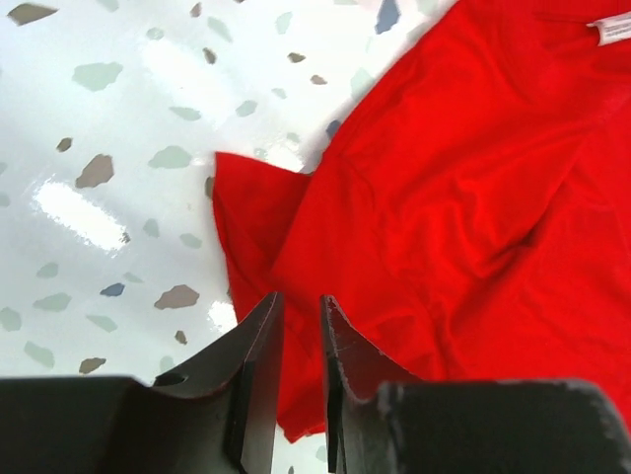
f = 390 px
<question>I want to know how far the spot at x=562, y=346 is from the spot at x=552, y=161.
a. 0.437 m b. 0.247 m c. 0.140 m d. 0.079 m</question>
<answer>c.</answer>
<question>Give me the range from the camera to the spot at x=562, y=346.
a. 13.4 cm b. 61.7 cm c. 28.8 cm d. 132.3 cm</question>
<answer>c.</answer>
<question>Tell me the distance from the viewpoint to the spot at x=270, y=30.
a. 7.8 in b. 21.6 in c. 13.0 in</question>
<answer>a.</answer>
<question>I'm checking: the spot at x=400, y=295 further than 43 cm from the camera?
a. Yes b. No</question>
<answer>b.</answer>
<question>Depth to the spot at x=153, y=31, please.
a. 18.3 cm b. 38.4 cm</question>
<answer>a.</answer>
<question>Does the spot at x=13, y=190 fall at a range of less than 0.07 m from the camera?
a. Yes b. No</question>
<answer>b.</answer>
